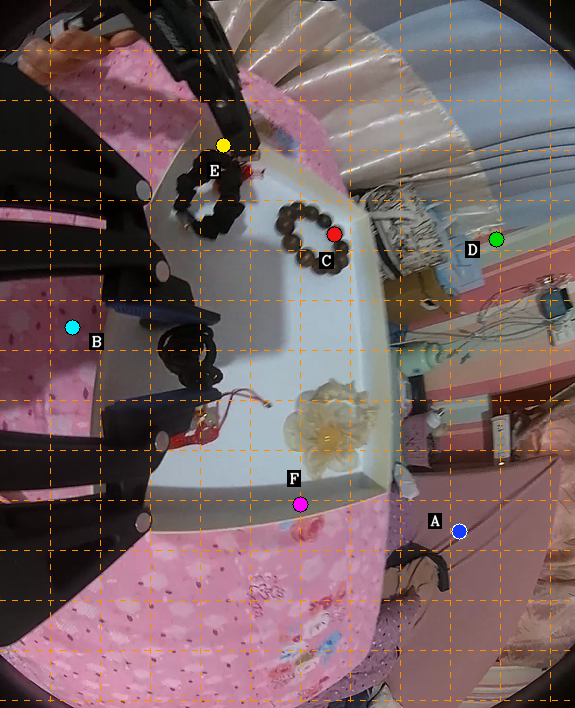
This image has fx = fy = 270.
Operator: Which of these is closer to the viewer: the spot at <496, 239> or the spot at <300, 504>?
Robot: The spot at <300, 504>
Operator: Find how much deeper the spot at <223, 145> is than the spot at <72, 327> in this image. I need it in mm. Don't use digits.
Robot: Eighty-eight millimetres
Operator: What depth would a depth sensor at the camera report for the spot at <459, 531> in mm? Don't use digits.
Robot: Six hundred three millimetres
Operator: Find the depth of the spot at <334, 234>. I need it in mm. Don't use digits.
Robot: Two hundred eighty-four millimetres
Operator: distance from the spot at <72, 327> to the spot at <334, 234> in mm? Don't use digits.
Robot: Two hundred seventy-one millimetres
